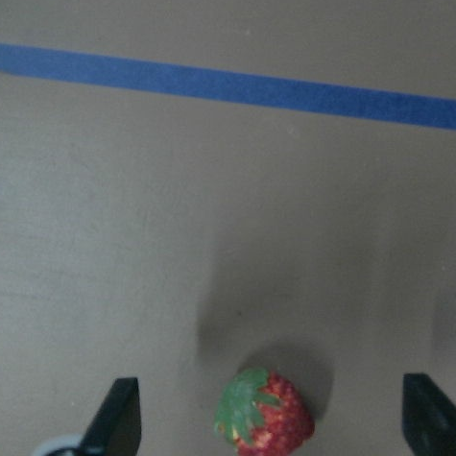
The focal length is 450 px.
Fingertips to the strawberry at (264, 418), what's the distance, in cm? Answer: Approximately 1.4 cm.
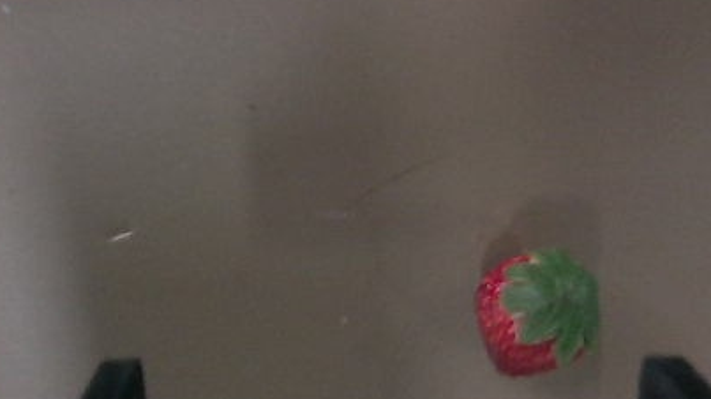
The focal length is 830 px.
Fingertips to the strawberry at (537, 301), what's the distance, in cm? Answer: Approximately 8.0 cm.
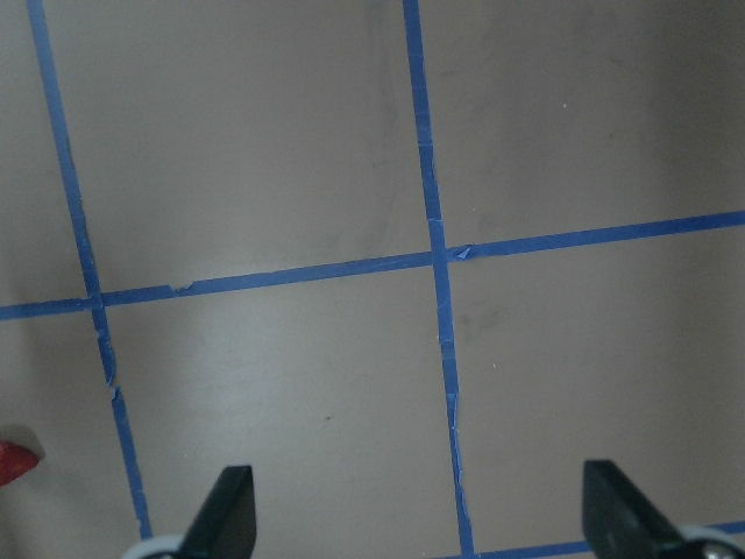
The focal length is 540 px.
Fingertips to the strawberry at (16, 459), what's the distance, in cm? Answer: Approximately 36.1 cm.
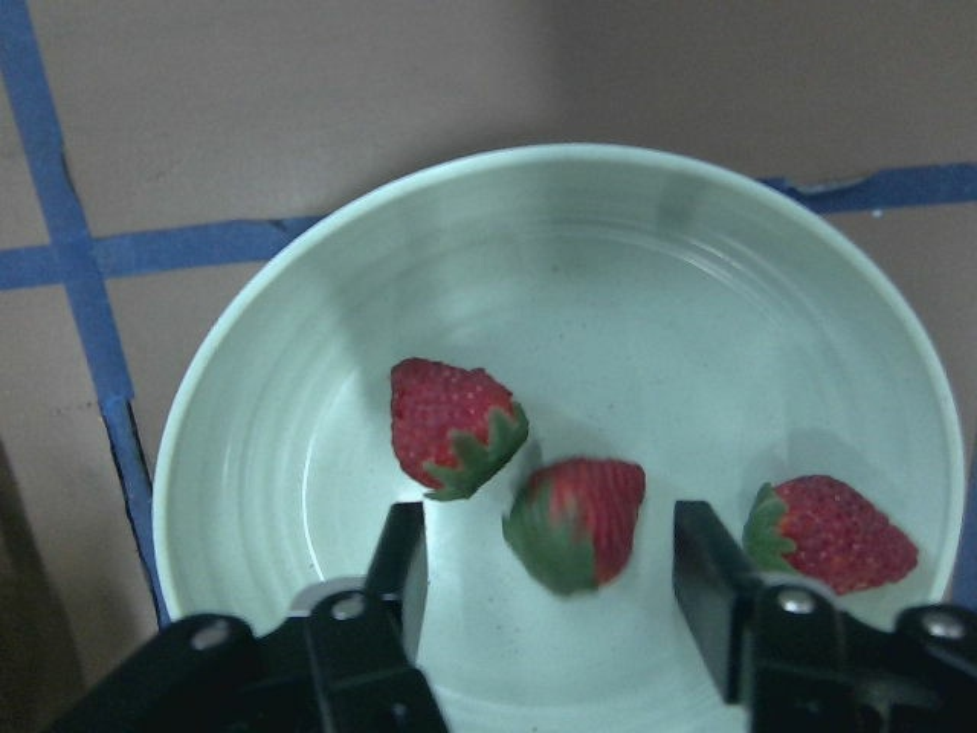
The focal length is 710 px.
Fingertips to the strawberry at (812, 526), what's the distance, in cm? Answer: Approximately 6.6 cm.
